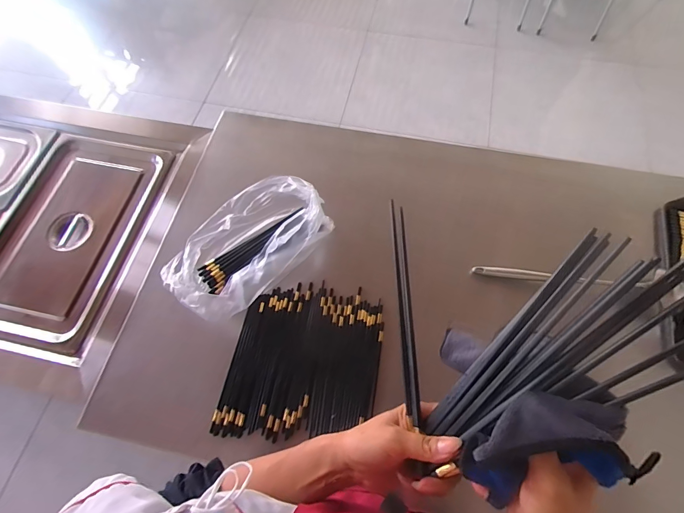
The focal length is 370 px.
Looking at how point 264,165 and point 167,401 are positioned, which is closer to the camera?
point 167,401

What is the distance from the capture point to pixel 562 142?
6.365 ft

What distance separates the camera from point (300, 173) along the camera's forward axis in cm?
91.6

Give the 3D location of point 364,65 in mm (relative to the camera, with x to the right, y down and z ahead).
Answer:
(127, -1059, 2036)

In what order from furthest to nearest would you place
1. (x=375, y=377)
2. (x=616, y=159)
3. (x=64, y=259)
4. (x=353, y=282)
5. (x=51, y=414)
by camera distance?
(x=616, y=159), (x=51, y=414), (x=64, y=259), (x=353, y=282), (x=375, y=377)

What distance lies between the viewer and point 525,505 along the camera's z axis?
285 mm

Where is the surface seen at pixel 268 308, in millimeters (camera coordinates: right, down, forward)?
(-149, 105, 747)

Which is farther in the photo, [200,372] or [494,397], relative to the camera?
[200,372]

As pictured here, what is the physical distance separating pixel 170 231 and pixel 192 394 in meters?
0.36

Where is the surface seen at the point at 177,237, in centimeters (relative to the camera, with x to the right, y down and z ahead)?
(-37.2, -4.3, 83.5)

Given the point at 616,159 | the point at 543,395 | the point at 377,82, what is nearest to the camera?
the point at 543,395

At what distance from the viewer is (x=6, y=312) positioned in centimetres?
79.1

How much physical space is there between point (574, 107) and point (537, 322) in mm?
2275

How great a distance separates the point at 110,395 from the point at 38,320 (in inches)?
10.39

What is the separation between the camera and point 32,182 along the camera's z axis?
1.00m

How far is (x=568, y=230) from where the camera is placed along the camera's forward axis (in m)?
0.85

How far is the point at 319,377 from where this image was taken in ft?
2.26

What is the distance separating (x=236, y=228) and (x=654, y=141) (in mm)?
2219

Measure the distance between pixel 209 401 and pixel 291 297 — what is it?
0.24 meters

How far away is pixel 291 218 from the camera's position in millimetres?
749

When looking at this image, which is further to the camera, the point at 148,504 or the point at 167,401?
the point at 167,401

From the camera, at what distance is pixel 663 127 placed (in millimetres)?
1950

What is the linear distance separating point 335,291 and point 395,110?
48.11 inches
